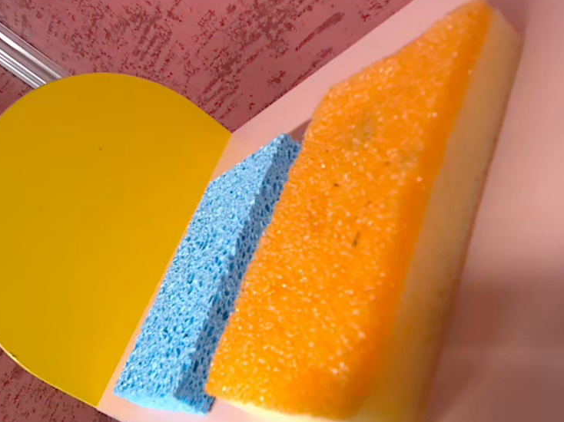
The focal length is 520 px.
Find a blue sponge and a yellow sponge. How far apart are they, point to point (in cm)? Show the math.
Blue sponge: at (162, 380), depth ≈ 20.2 cm
Yellow sponge: at (331, 342), depth ≈ 11.8 cm
Gap across the image ≈ 5.9 cm
Depth gap = 20.2 - 11.8 = 8.4 cm
Total distance = √(gap across the image² + depth gap²) = √(5.9² + 8.4²) = 10.3 cm
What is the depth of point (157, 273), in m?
0.34
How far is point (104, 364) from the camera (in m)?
0.32
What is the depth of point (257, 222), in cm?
21.9
